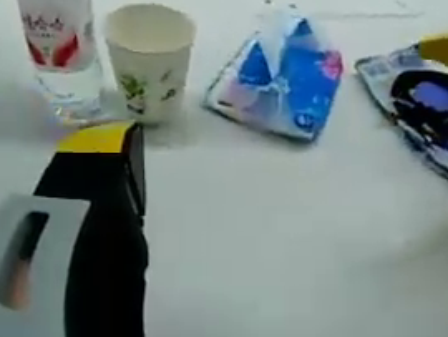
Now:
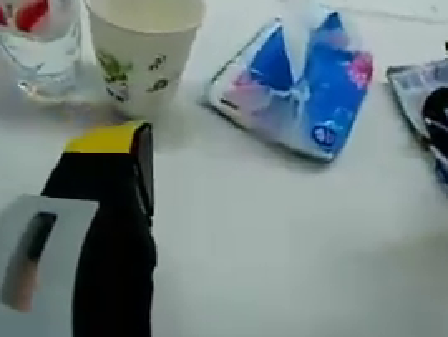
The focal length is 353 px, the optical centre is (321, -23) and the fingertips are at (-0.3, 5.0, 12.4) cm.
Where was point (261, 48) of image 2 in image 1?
[247, 58]
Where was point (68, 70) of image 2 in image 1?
[95, 96]
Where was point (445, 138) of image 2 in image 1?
[411, 112]
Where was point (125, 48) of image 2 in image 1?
[140, 68]
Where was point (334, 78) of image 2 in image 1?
[309, 74]
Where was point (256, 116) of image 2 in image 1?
[247, 111]
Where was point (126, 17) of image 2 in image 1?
[136, 42]
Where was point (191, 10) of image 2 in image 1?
[184, 31]
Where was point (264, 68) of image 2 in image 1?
[250, 73]
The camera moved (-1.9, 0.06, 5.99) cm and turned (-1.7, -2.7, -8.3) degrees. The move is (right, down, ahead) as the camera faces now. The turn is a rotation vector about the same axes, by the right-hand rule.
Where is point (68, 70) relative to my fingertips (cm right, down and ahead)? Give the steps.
Same point in image 1: (95, 96)
Lens distortion: large, but it mostly cancels out here
Without the rotation = (95, 96) rotated by (1.7, 2.7, 8.3) degrees = (106, 50)
Parallax in x = 106 - 68 = 38 px
Pixels from centre = 106 - 321 = -215 px
Depth = (focal length · move right - pixels from centre · move ahead) / parallax = (353 · (-1.9) - (-215) · 5.99) / 38 = (-670.7 - (-1287.85)) / 38 = 617.15 / 38 = 16.2 cm
Right of the camera ≈ -14.8 cm
Down from the camera ≈ 5.4 cm
From the fingertips = (right, down, depth) - fingertips = (-14.8, 5.4, 16.2) - (-0.3, 5.0, 12.4) = (-14.5, 0.4, 3.8) cm
Between the fingers? no
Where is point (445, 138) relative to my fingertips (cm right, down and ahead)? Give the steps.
Same point in image 1: (411, 112)
Lens distortion: too large to triangulate
Estimated depth ≈ 24.7 cm
Right of the camera ≈ 9.9 cm
Down from the camera ≈ 12.7 cm
From the fingertips = (right, down, depth) - fingertips = (9.9, 12.7, 24.7) - (-0.3, 5.0, 12.4) = (10.2, 7.7, 12.3) cm
Between the fingers? no
